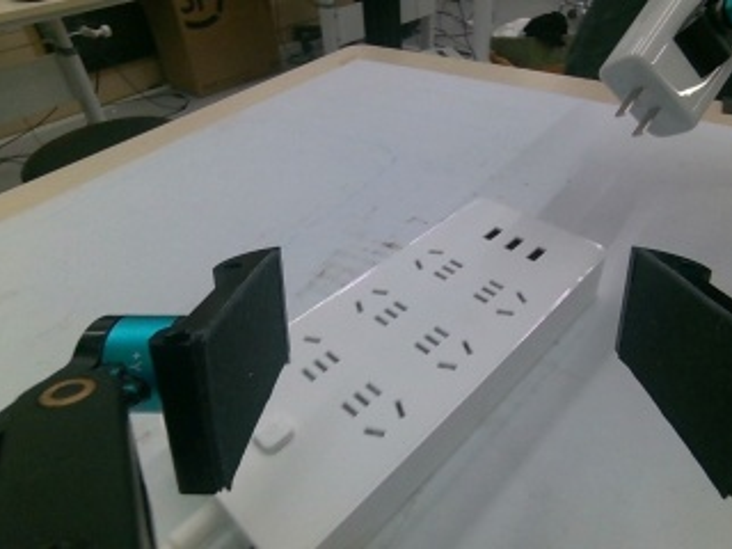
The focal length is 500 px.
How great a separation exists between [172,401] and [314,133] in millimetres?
418

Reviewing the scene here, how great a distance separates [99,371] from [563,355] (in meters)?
0.219

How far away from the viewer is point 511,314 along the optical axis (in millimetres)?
225

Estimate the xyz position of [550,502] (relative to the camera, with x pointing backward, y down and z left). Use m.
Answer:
(-0.187, 0.089, -0.072)

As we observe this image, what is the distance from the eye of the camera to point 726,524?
0.173 metres

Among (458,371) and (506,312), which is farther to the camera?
(506,312)

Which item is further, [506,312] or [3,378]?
[3,378]

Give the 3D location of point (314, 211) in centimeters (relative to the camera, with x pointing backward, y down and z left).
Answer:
(-36.1, -4.5, 3.6)

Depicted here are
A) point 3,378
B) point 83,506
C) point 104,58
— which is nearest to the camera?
point 83,506

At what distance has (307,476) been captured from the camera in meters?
0.174

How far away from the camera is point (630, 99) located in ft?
0.707

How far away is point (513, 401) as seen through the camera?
22.3 centimetres

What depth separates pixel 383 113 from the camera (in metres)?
0.494

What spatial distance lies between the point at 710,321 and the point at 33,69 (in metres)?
1.997

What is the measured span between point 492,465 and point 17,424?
17.8cm

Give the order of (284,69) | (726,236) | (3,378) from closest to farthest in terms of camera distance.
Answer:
1. (3,378)
2. (726,236)
3. (284,69)

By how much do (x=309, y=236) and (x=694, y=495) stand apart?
0.253 m

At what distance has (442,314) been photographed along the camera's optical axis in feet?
0.749

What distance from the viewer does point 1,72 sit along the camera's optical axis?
1582mm

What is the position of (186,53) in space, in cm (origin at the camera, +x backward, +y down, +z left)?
(-244.9, -105.8, 85.3)

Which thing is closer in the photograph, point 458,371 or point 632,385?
point 458,371

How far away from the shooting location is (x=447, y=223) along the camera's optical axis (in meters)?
0.285

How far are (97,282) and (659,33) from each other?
33.0 centimetres
